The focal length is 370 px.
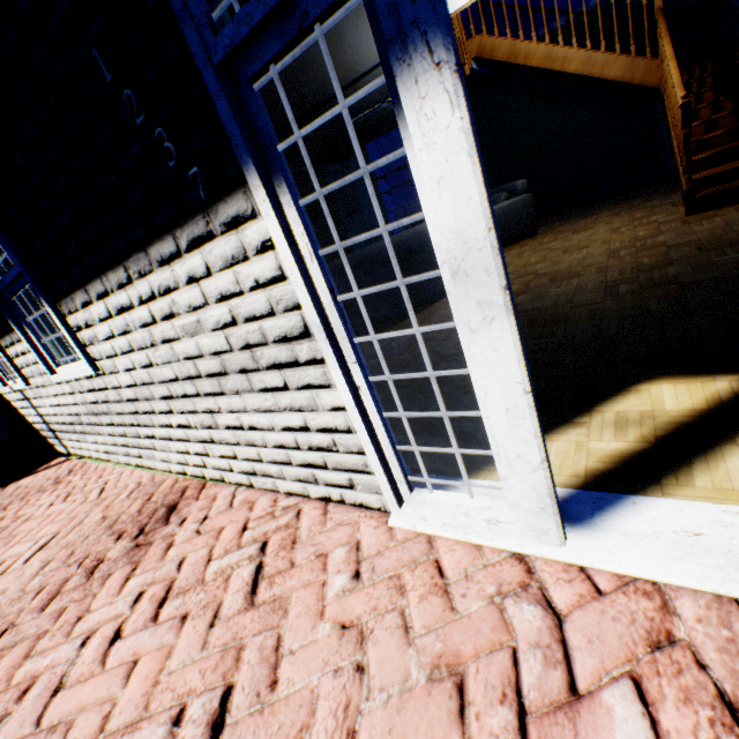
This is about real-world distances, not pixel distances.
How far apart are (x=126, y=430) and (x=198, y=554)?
1.58 meters

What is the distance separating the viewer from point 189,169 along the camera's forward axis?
1.35 m

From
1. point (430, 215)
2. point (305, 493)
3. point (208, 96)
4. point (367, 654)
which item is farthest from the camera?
point (305, 493)

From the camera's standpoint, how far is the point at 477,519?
1490 millimetres

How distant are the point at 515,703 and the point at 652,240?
186 inches

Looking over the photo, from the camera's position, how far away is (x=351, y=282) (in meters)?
4.25

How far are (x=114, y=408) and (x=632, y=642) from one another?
3.46m

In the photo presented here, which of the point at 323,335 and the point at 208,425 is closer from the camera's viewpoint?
the point at 323,335

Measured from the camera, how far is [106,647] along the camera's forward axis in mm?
1717

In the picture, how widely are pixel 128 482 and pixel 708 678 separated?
12.9 feet

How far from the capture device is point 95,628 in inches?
72.7

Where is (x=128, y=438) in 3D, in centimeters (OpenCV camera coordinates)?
(-208, 59, 320)

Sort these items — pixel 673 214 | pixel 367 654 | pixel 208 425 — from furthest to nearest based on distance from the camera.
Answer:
1. pixel 673 214
2. pixel 208 425
3. pixel 367 654

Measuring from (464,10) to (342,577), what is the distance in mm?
11489

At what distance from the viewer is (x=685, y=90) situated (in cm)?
565

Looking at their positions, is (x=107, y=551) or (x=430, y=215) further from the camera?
(x=107, y=551)

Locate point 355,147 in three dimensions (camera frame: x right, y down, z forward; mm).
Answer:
(-394, -6063, 10078)

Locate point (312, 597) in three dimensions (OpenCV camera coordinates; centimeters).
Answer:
(-25, 99, 160)

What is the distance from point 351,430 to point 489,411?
642 mm

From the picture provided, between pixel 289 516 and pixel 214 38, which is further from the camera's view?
pixel 289 516

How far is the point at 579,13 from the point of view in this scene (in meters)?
7.47

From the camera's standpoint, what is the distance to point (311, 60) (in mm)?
4477

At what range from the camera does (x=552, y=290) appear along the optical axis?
3797 mm
